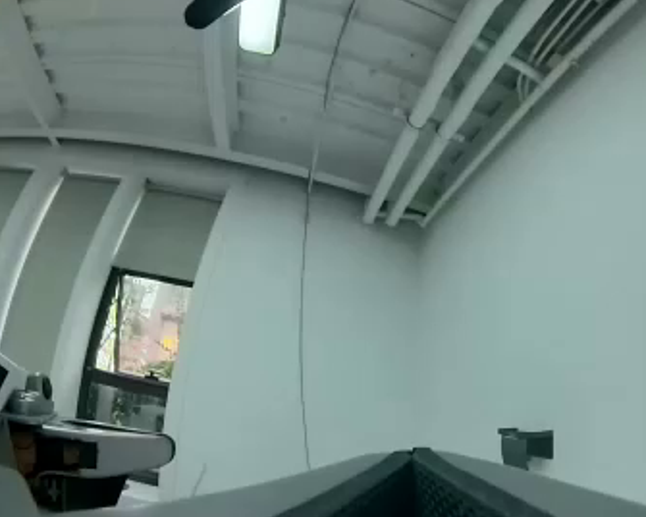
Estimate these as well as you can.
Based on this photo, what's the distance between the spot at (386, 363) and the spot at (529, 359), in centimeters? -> Roughly 108.4 centimeters
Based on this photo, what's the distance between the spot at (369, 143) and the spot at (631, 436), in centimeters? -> Roughly 214.8 centimeters
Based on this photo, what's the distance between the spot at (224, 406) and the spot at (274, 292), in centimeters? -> Roughly 76.5 centimeters
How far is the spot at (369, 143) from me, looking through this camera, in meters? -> Roughly 2.056 meters
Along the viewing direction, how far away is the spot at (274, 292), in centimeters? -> Roughly 196.4 centimeters
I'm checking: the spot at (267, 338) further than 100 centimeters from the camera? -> Yes
